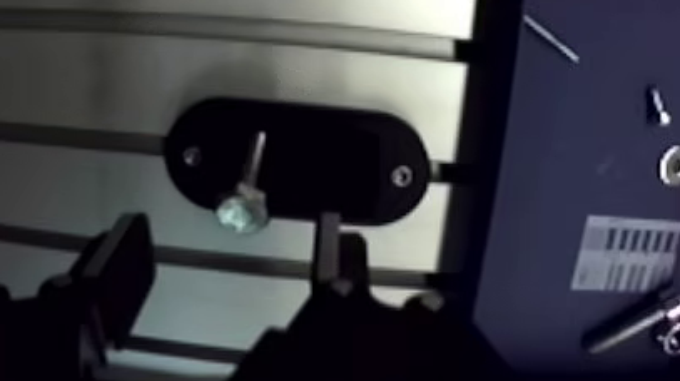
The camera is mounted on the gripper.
Checking: how far is the spot at column 645, row 82 from my camera right now? 23.6 centimetres
Looking at this photo, what's the depth of the spot at column 568, row 166? 24.9 centimetres
Is the spot at column 62, row 101 at less than 40 centimetres from the camera? yes
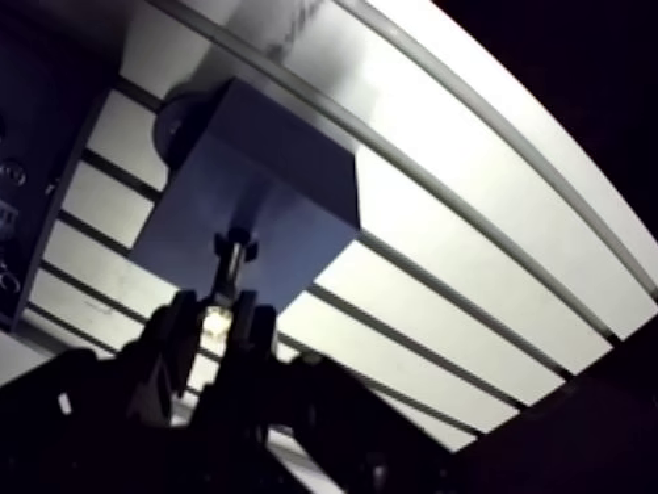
Checking: how far is the spot at column 55, row 40 from my camera right now? 21.4 centimetres
Looking at this photo, what's the depth of the spot at column 539, row 467? 234.8 centimetres
Is the spot at column 237, row 103 at less than 36 centimetres from the camera? yes
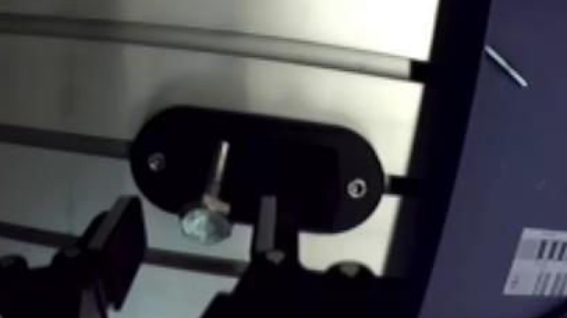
Checking: how far is the spot at column 152, row 228 from my camera right now? 23.2 centimetres
Looking at this photo, what's the depth of the spot at column 531, row 188? 21.9 centimetres
Is the spot at column 549, row 176 at less than 40 centimetres from the camera? yes
